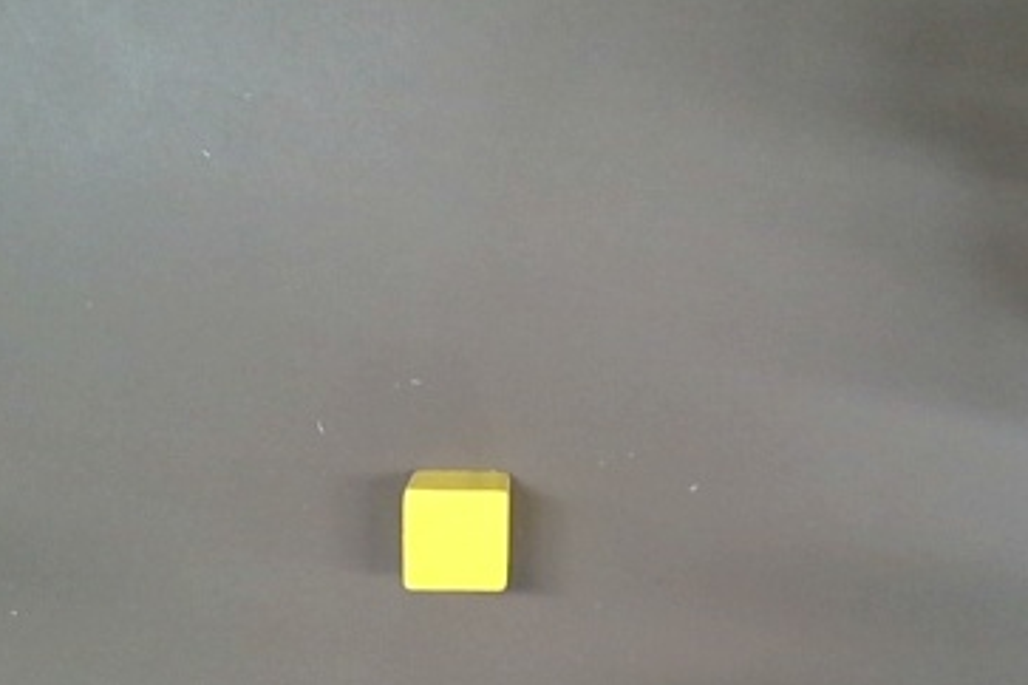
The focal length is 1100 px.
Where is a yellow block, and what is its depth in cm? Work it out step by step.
Location: (454, 536)
Edges: (400, 532), (511, 532)
Apparent span = 511 - 400 = 111 px
Physical span ~ 5.2 cm
Depth = focal length * physical span / apparent span = 1100 * 5.2 / 111 = 51.5 cm
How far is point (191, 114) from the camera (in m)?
0.525
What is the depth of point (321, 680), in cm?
58.2
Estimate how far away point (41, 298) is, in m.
0.541
